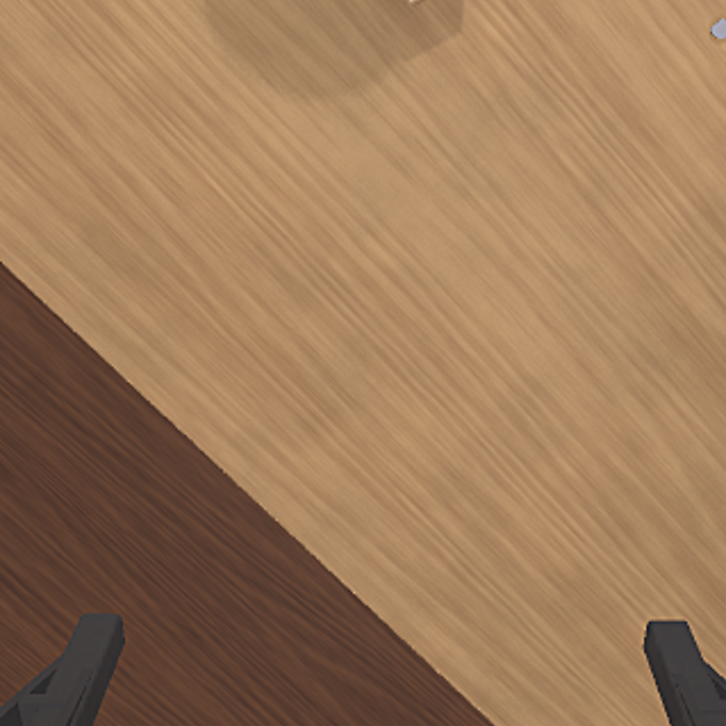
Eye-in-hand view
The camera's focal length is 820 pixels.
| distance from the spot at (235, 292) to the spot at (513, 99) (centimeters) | 16.6 |
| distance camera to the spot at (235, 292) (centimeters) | 41.4 |
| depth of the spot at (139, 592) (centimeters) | 139.1 |
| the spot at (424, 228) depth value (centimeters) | 39.4 |
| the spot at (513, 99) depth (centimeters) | 36.8 |
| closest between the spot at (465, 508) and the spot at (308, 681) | spot at (465, 508) |
